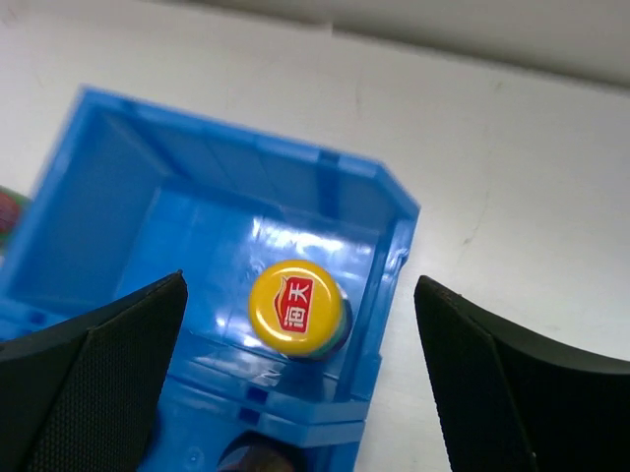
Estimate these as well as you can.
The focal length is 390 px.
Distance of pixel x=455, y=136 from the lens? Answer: roughly 0.353m
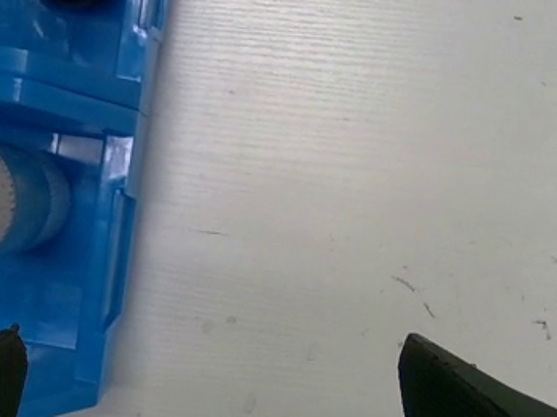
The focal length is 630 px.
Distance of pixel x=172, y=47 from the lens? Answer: roughly 0.367m
